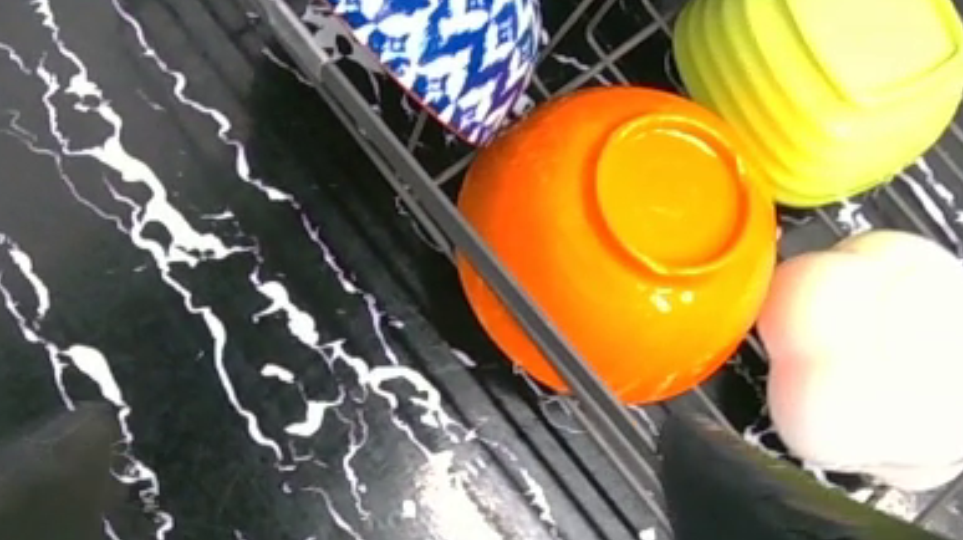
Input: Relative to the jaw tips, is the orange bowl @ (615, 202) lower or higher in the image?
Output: higher
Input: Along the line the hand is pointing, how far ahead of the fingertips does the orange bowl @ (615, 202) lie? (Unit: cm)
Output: 14.3 centimetres
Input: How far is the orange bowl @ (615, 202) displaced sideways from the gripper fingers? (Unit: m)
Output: right: 0.068 metres
